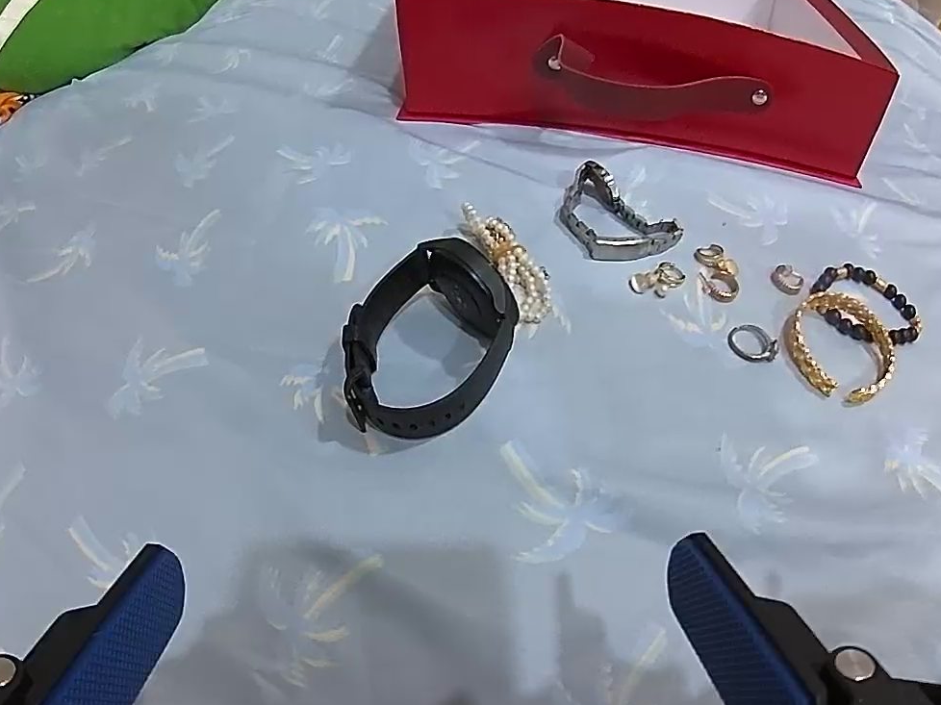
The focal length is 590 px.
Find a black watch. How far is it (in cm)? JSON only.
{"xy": [455, 267], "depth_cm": 22.9}
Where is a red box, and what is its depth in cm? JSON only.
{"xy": [604, 29], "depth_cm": 28.7}
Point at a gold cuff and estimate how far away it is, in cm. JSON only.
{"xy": [813, 303], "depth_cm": 24.8}
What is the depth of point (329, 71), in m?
0.415
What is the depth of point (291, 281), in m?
0.281
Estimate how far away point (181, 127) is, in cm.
38.9
